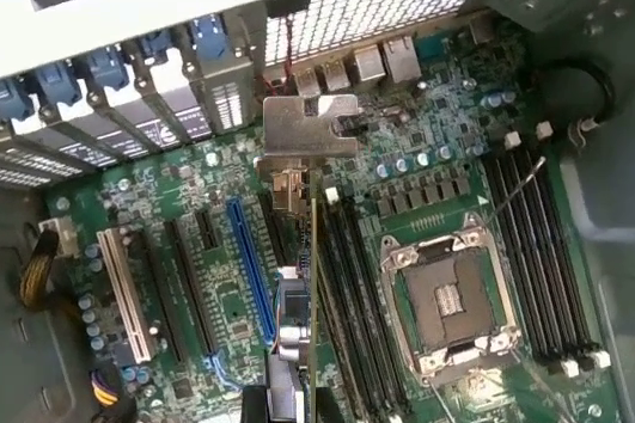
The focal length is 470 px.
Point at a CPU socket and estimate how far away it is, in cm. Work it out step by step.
Pixel: (446, 292)
Edge pixels: (431, 239), (467, 369)
Size in pixels = sqrt((467 - 431)**2 + (369 - 239)**2) = 135 px
Actual size ~ 8.5 cm
Depth = focal length * actual size / size in pixels = 470 * 8.5 / 135 = 29.6 cm
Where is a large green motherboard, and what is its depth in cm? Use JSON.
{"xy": [419, 178], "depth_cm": 29.8}
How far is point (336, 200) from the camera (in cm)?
28.3
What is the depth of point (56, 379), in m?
0.267
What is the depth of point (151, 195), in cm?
30.2
